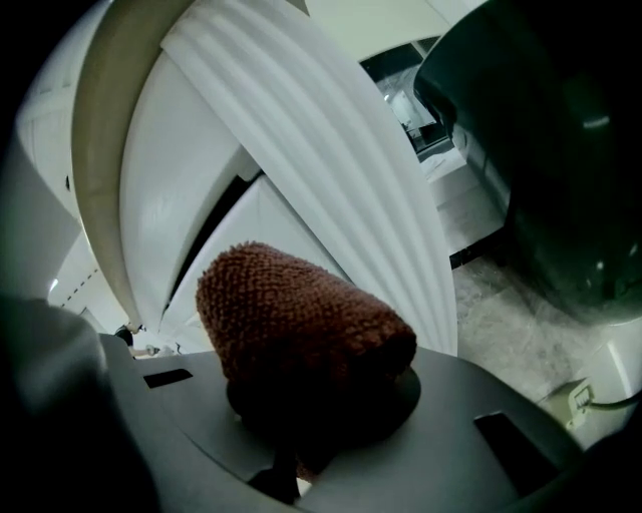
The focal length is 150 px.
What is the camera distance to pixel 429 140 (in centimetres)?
75.9
